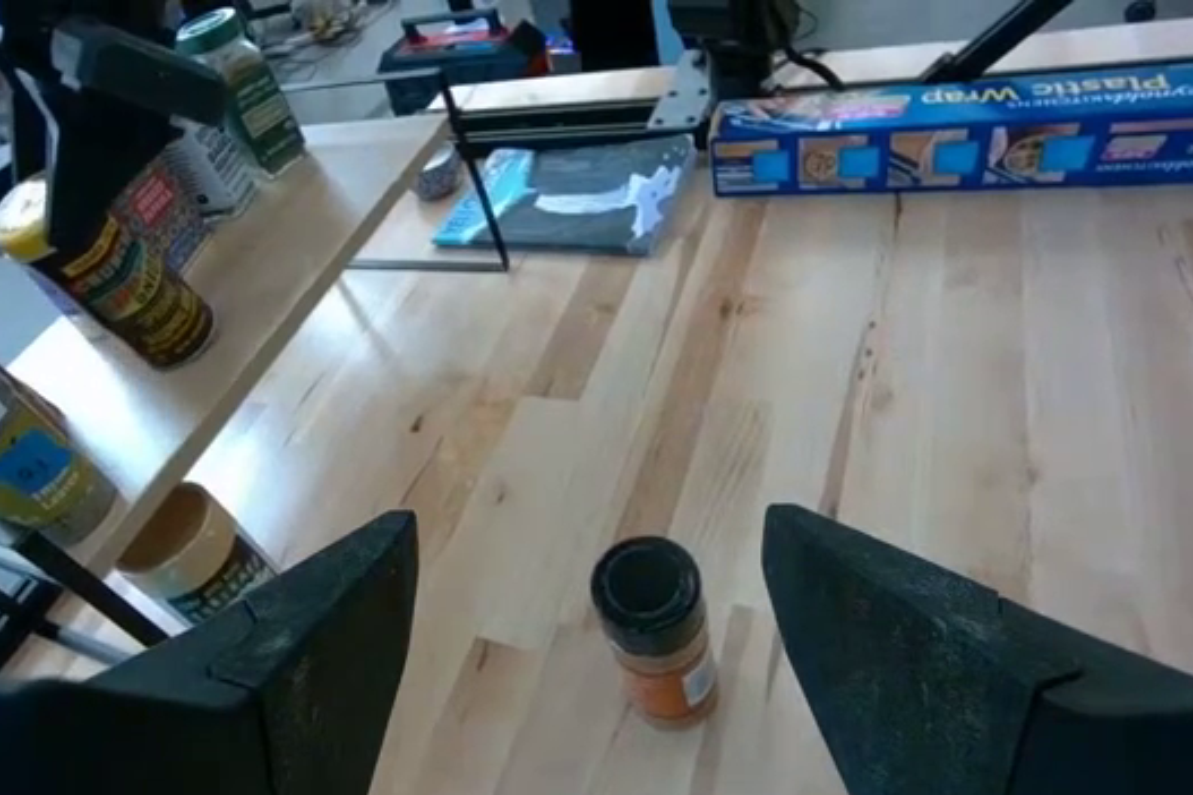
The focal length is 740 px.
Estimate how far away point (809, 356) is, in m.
0.487
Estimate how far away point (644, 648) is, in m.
0.294
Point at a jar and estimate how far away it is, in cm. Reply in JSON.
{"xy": [121, 270], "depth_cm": 36.2}
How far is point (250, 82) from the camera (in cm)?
50.6
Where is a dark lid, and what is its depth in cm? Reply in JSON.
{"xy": [653, 628], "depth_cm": 28.5}
